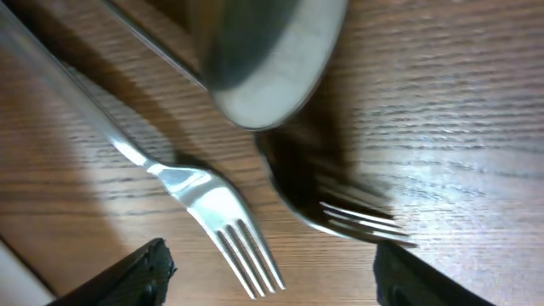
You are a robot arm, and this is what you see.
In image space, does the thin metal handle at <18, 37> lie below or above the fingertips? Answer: above
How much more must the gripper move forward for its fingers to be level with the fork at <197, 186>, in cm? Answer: 2.6 cm
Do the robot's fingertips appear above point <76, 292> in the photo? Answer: yes
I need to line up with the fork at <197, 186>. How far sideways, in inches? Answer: left: 1.2 in
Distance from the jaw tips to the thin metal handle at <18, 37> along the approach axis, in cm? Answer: 2.6 cm
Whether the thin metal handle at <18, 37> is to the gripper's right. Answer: no
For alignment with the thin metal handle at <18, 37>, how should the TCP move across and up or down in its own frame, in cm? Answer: left: 8.4 cm and up: 6.8 cm
